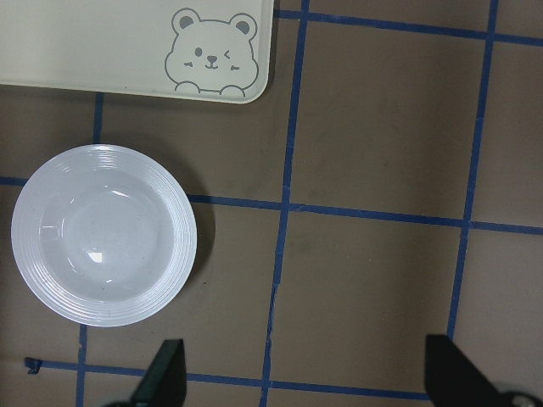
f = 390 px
1. From this photo, how wide is the plate @ (104, 225) (cm)?
22.3
2. Looking at this photo, what's the depth of the tray @ (202, 50) (cm)?
48.9
